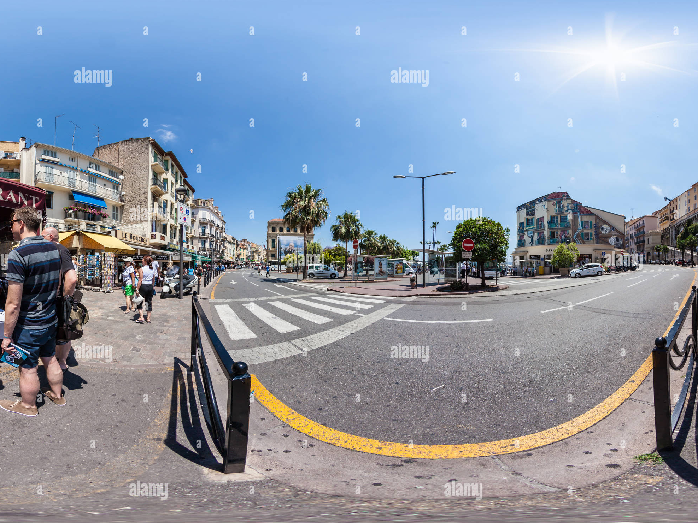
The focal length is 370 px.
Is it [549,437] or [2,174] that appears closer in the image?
[549,437]

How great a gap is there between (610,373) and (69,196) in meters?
33.8

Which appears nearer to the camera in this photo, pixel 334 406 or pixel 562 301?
pixel 334 406

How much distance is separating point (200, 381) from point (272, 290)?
14.2 metres

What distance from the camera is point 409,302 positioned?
12519 mm

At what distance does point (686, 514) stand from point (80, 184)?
34961mm

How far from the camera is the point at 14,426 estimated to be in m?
2.68

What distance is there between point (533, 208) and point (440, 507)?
70378mm

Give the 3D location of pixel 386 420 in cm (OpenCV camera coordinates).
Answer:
(30, 146, 340)

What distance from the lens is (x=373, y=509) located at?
92.6 inches

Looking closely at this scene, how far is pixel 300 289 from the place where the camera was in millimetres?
19629

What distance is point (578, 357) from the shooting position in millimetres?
5578

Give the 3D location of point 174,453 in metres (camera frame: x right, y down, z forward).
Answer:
(-1.34, 1.45, 2.61)

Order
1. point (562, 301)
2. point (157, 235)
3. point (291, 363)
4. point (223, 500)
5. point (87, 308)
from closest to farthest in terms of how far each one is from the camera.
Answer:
point (223, 500) → point (291, 363) → point (87, 308) → point (562, 301) → point (157, 235)

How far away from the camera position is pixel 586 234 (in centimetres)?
6222

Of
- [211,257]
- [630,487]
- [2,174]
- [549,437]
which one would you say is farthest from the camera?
[211,257]

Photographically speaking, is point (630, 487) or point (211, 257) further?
point (211, 257)

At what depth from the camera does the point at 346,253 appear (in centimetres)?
4137

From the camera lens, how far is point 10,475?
7.18 ft

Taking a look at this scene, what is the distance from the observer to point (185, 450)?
2654mm

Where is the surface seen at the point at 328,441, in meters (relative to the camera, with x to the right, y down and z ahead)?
(-0.20, 1.48, 2.99)

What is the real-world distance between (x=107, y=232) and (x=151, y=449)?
32481 mm
